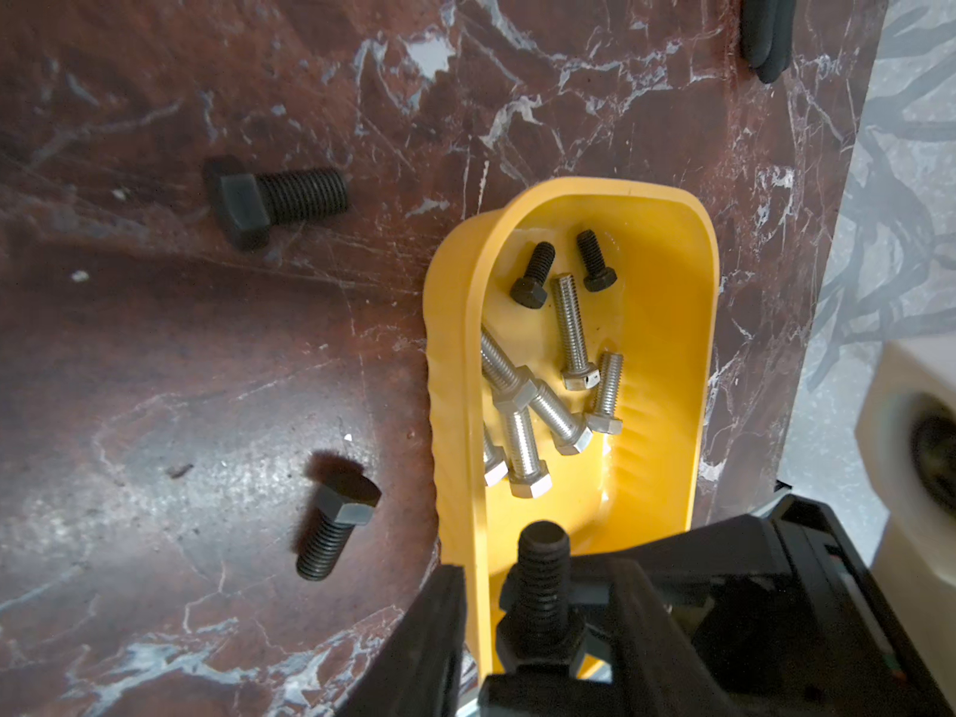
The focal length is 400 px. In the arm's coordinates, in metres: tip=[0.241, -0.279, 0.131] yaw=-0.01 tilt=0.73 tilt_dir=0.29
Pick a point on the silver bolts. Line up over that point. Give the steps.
Silver bolts: pixel (573, 329)
Spot straight below the gripper: (532, 581)
Gap right in the picture ~ 0.116 m
Gap up in the picture ~ 0.025 m
Picture right, in the arm's axes = (cos(yaw), sin(yaw)) = (cos(-0.01), sin(-0.01)) = (1.000, -0.010)
Picture up, in the arm's axes = (-sin(yaw), cos(yaw)) = (0.010, 1.000)
Move = gap right * picture right + gap up * picture up = 0.116 * (1.000, -0.010) + 0.025 * (0.010, 1.000) = (0.116, 0.024) m
New position = tip + move = (0.241, -0.279) + (0.116, 0.024) = (0.357, -0.255) m
Length of the move = sqrt(0.116**2 + 0.024**2) = 0.118 m
Lined up before moving (within 0.02 m)? 0.118 >= 0.02, so no
